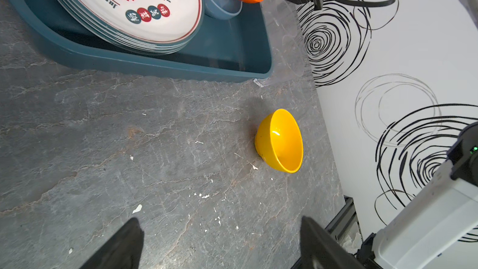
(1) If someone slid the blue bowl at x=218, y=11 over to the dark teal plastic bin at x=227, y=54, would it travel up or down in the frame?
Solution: down
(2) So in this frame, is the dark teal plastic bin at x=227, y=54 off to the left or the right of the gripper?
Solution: right
